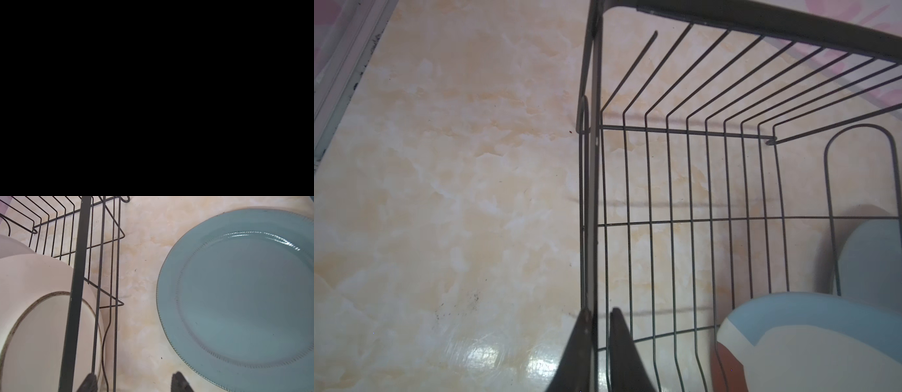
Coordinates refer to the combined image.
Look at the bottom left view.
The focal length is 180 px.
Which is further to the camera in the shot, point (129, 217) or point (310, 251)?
point (129, 217)

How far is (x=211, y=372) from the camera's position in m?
0.225

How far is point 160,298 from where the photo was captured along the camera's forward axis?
26.4 cm

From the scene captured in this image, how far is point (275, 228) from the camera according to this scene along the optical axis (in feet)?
0.812

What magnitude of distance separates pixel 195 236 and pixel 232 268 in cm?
6.8

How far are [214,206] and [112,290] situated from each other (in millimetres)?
219

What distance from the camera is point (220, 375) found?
222mm

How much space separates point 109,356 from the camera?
28.5cm

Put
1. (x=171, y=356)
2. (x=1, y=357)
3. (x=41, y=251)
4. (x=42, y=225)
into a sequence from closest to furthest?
1. (x=1, y=357)
2. (x=171, y=356)
3. (x=41, y=251)
4. (x=42, y=225)

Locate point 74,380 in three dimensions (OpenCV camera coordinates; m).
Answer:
(-0.090, 0.089, 0.185)

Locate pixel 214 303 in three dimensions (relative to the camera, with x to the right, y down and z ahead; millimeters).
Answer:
(78, 12, 258)

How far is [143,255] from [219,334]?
0.552 feet

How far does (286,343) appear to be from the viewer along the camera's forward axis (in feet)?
0.729

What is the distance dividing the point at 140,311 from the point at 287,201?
258 millimetres

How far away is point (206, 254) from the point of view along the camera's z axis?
0.886ft

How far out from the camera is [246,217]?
0.257 m

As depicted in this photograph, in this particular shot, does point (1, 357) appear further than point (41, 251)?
No
